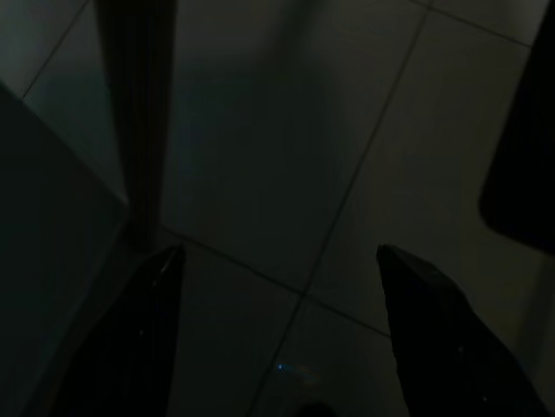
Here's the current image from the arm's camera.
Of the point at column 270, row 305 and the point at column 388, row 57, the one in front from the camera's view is the point at column 270, row 305.
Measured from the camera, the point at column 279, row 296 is 27.9 inches away.
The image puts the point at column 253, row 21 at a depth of 33.1 inches.
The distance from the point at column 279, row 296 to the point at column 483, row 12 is 25.9 inches.
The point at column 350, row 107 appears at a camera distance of 31.8 inches.
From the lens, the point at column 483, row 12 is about 33.7 inches away.
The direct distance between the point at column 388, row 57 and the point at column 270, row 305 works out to 19.8 inches.
